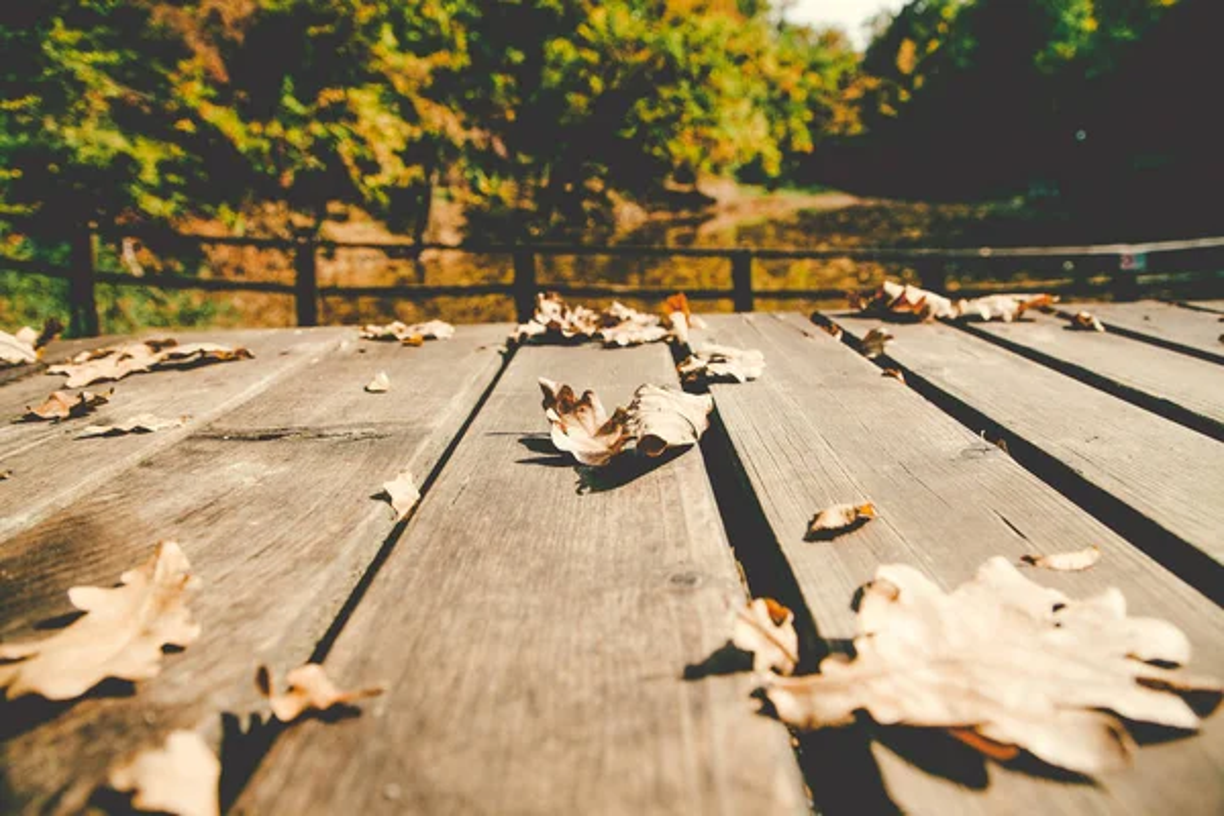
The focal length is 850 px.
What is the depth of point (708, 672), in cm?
25.4
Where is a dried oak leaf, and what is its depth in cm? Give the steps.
Position in the image: (1002, 668)
Endpoints: (770, 680), (1222, 688)
Size in pixels = √((1222 - 770)² + (688 - 680)²) = 452 px
True size ≈ 13.5 cm
Distance from the camera = focal length × true size / size in pixels = 850 × 13.5 / 452 = 25.4 cm
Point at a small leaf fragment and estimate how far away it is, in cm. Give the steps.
Position in the image: (309, 692)
Endpoints: (260, 690), (382, 692)
Size in pixels = √((382 - 260)² + (692 - 690)²) = 122 px
True size ≈ 3.5 cm
Distance from the camera = focal length × true size / size in pixels = 850 × 3.5 / 122 = 24.4 cm
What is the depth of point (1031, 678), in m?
0.252
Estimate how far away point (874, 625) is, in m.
0.269
